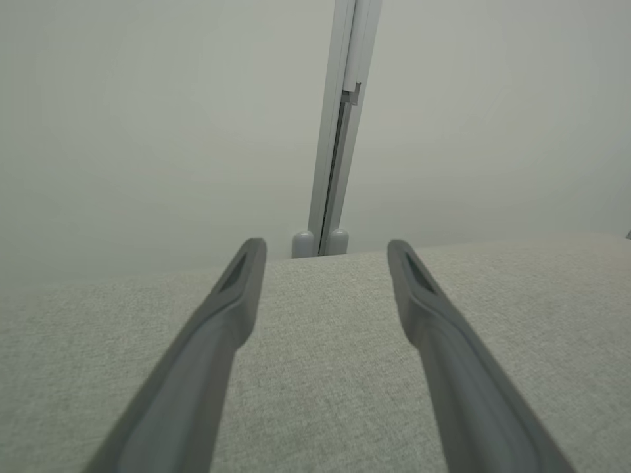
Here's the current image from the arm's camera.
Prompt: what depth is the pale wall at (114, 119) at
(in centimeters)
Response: ~41 cm

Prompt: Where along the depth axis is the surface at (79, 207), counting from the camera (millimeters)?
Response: ~448 mm

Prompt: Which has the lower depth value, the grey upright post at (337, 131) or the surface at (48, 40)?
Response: The surface at (48, 40)

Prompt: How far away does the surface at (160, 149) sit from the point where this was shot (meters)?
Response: ~0.44 m

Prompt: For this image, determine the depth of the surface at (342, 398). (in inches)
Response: ~7 in

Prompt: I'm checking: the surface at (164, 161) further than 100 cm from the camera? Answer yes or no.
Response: No

